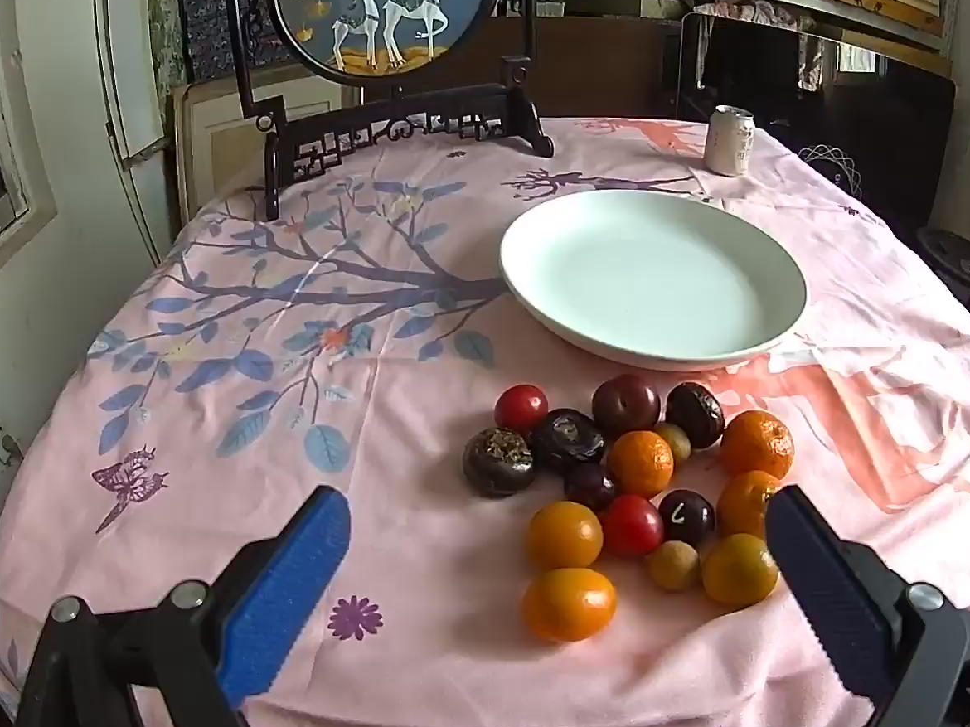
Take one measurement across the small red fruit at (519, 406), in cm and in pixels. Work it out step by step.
Real size: about 2.9 cm
Opposite edges: (497, 399), (545, 415)
Apparent size = sqrt((545 - 497)^2 + (415 - 399)^2) = 51 px
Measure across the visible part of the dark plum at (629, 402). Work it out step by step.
Real size: about 4.0 cm
Opposite edges: (591, 411), (659, 396)
Apparent size = sqrt((659 - 591)^2 + (411 - 396)^2) = 70 px
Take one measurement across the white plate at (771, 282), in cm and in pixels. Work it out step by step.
Real size: about 25.1 cm
Opposite edges: (499, 253), (805, 306)
Apparent size = sqrt((805 - 499)^2 + (306 - 253)^2) = 311 px
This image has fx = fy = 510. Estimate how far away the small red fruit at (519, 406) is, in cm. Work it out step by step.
Distance = focal length * real size / apparent size = 510 * 2.9 / 51 = 29.0 cm
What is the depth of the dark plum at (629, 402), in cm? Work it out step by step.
Distance = focal length * real size / apparent size = 510 * 4.0 / 70 = 29.1 cm
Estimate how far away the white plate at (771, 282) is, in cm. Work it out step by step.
Distance = focal length * real size / apparent size = 510 * 25.1 / 311 = 41.2 cm
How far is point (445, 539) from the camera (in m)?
0.248
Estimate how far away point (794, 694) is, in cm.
17.4
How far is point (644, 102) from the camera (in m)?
1.282
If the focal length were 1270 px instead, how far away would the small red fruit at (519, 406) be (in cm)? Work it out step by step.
Distance = focal length * real size / apparent size = 1270 * 2.9 / 51 = 72.2 cm
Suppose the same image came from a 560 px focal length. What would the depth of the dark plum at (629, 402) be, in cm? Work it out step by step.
Distance = focal length * real size / apparent size = 560 * 4.0 / 70 = 32.0 cm
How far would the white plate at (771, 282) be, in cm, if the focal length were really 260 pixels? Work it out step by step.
Distance = focal length * real size / apparent size = 260 * 25.1 / 311 = 21.0 cm
